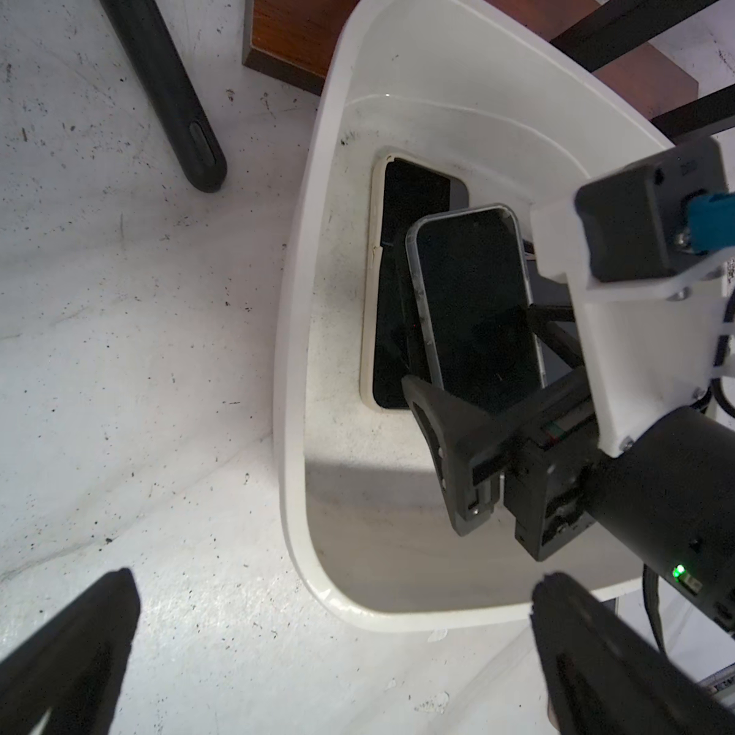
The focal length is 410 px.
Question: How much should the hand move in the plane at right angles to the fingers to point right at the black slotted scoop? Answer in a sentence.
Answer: Before approaching the black slotted scoop, the arm must first move 0.091 meters to the left and 0.131 meters up.

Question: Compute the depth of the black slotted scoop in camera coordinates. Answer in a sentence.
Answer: From the lens, the black slotted scoop is about 0.186 meters away.

